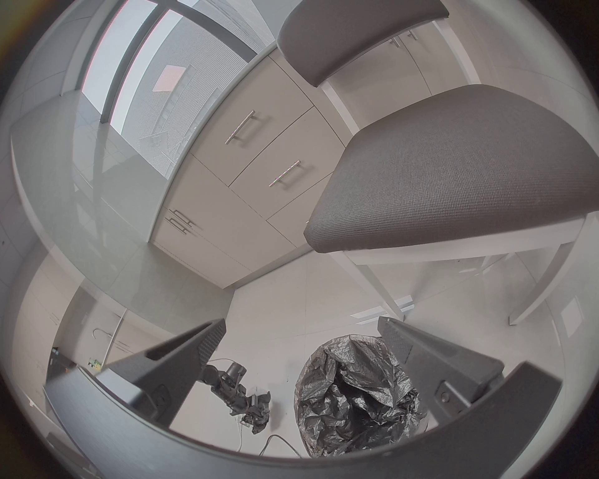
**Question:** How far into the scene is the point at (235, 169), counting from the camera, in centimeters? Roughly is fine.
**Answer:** The point at (235, 169) sits about 57 cm away.

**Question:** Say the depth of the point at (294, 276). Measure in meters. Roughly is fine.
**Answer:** The depth is 0.90 m.

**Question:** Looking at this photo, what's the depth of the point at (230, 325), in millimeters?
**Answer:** The depth is 1014 mm.

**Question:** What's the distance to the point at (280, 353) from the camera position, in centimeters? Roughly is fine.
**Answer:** Depth: 62 cm.

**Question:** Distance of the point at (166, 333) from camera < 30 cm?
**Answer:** Nope.

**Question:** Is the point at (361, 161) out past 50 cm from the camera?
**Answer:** Nope.

